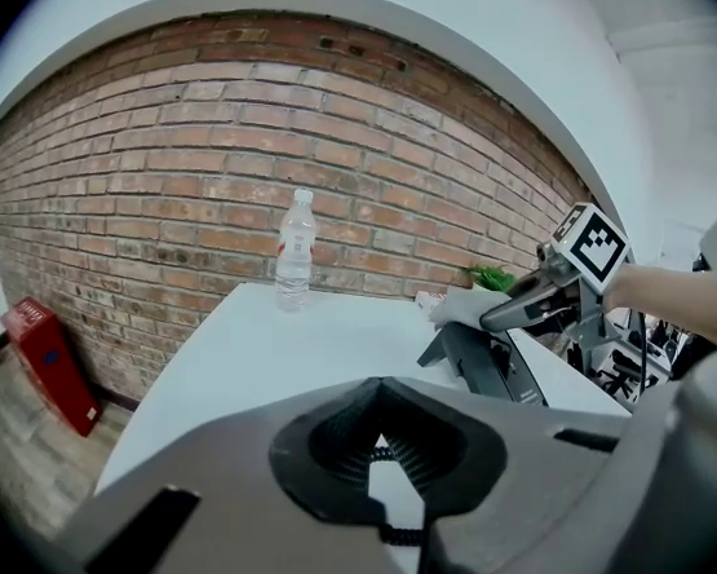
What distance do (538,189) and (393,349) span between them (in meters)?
0.789

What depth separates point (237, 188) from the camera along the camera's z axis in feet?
1.264

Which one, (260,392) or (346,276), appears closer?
(260,392)

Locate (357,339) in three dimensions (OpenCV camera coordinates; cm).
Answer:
(-0.3, 9.3, 34.1)

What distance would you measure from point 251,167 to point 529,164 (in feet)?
2.821

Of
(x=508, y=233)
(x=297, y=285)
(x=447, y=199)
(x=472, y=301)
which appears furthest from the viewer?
(x=508, y=233)

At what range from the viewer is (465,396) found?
0.242ft

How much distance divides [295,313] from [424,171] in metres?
0.461

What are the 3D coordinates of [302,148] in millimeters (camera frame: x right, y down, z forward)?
(-130, -311, 380)

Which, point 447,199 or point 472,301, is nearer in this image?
point 472,301

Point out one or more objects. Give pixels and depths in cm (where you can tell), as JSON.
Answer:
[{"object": "black coiled cord", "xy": [403, 538]}, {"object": "grey cloth", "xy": [459, 307], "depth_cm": 24.2}, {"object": "black telephone", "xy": [485, 361], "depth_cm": 20.3}]

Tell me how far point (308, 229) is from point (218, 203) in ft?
0.866

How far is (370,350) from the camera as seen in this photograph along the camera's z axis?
12.45 inches

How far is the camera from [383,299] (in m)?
0.540

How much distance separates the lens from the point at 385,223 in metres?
0.475

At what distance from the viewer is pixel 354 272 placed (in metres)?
0.507

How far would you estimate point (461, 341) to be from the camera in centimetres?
21.8

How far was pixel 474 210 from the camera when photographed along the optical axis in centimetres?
50.1
